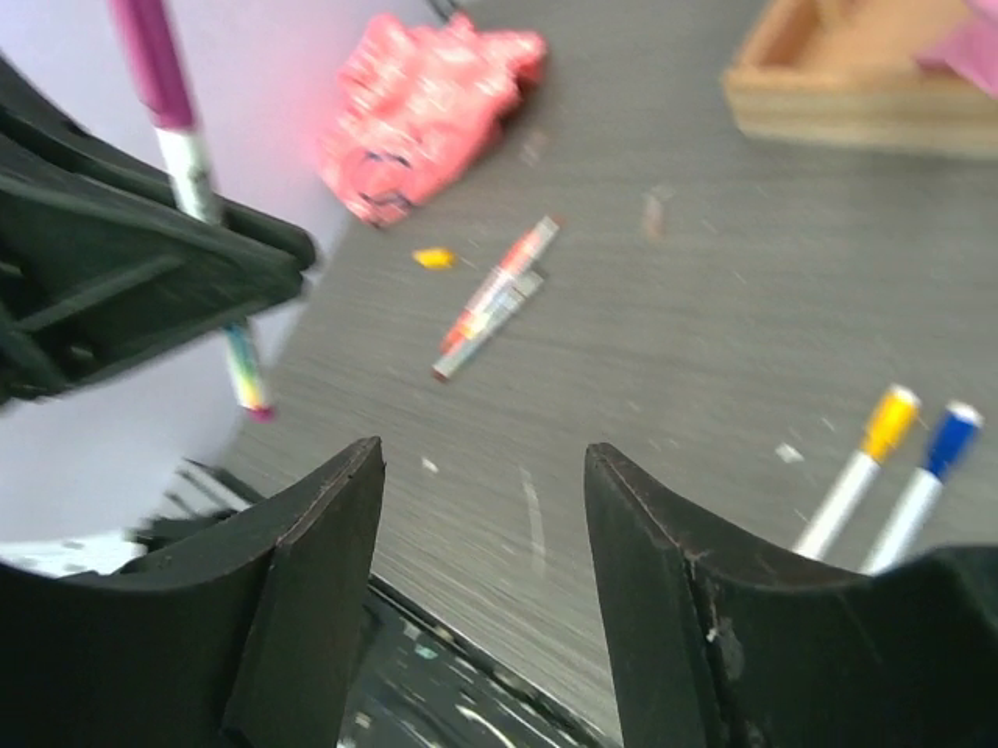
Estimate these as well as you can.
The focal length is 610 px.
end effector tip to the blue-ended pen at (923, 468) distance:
0.282 meters.
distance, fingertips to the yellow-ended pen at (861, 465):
0.269 meters.
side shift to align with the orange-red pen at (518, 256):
0.027 meters right.
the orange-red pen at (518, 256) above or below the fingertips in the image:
Above.
